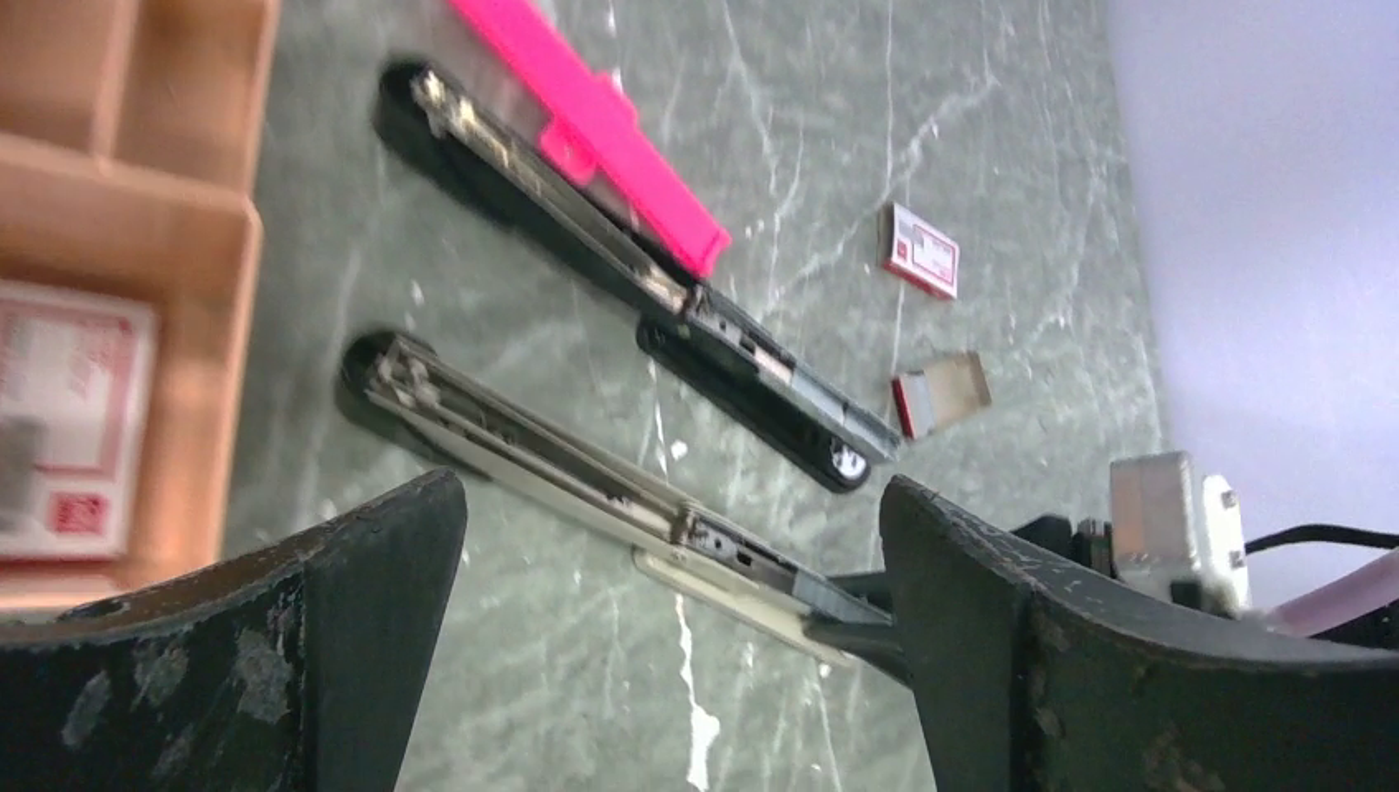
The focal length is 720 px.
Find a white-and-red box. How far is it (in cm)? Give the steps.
Pixel: (75, 334)
Edge pixels: (78, 292), (78, 558)
Size in pixels = 558 − 292 = 266 px
Physical size ≈ 7.0 cm
Distance from the camera = focal length × physical size ÷ size in pixels = 720 × 7.0 ÷ 266 = 18.9 cm
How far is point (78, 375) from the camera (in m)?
0.186
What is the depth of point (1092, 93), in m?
0.667
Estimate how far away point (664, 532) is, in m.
0.287
